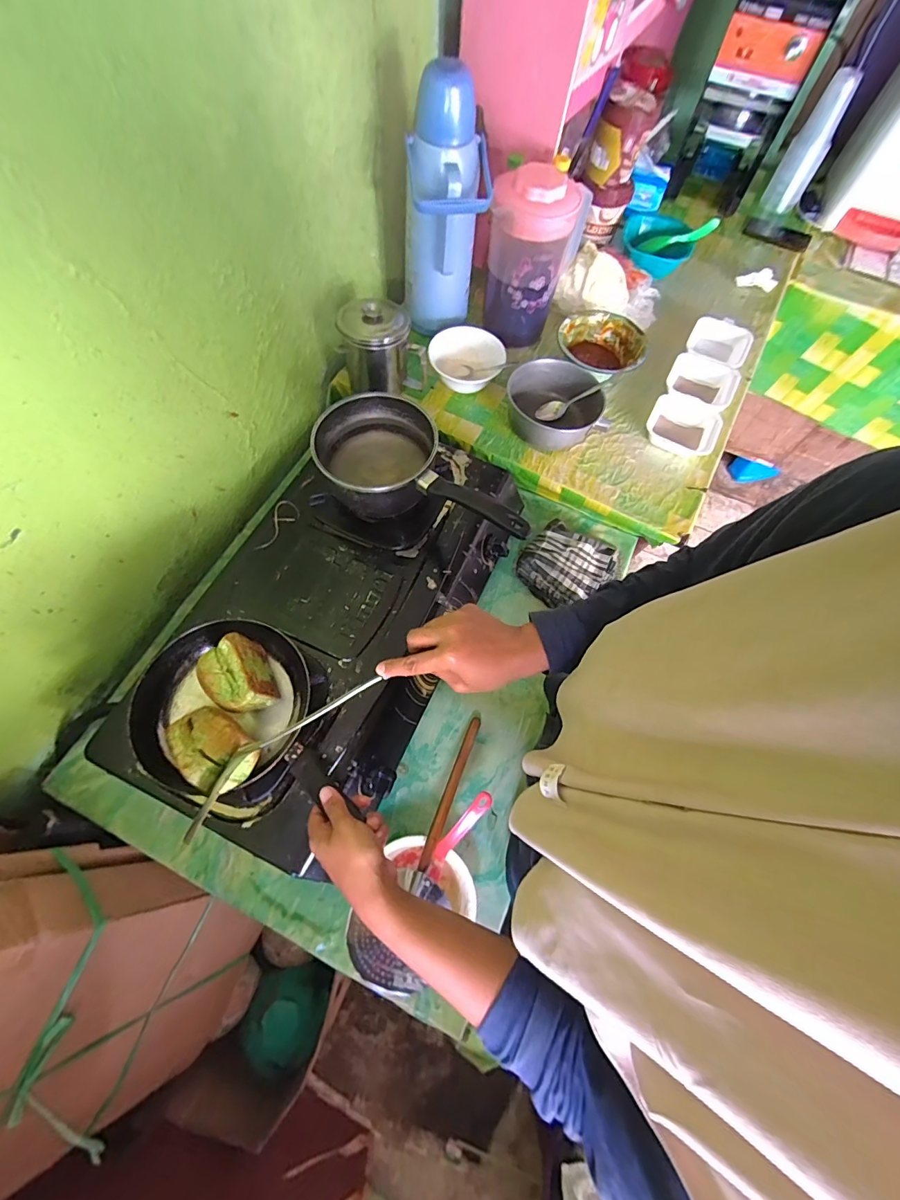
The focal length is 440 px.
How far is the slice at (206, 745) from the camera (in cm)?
51.8
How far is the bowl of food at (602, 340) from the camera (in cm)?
94.2
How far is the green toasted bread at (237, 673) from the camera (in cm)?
56.3
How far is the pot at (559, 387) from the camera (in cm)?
87.5
